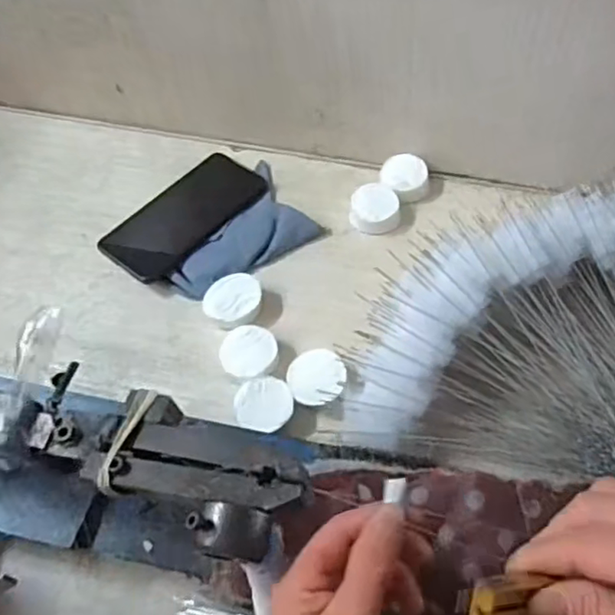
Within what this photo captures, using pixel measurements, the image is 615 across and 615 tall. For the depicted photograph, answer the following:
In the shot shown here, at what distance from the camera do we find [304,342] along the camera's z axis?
0.53m

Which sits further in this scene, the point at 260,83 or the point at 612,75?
the point at 260,83

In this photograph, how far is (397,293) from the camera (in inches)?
18.43

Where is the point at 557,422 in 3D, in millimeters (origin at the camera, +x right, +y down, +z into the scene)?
(201, 91, 465)

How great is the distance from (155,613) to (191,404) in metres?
0.15

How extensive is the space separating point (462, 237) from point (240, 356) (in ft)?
0.69

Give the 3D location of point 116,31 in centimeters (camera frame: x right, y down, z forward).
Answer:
(-18.8, -27.7, 59.8)

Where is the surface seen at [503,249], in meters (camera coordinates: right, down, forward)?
(0.162, -0.048, 0.472)

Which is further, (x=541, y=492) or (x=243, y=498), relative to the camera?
(x=541, y=492)

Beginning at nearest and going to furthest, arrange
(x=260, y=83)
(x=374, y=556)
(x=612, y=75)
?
(x=374, y=556)
(x=612, y=75)
(x=260, y=83)

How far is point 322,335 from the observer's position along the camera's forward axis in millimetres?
534

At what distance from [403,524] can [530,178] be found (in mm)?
390

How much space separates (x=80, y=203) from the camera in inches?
25.01

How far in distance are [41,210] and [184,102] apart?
181 mm

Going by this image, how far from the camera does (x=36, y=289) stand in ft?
1.95

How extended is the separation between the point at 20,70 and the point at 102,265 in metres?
0.26

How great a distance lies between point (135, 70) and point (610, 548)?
0.60 metres

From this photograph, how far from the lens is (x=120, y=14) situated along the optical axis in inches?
22.79

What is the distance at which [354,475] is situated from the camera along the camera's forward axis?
1.393ft

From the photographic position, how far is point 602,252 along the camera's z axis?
1.549 ft

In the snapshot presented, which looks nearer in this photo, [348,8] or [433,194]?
[348,8]

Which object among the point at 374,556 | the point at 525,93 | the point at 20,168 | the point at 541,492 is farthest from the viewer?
the point at 20,168

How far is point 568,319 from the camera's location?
1.557ft
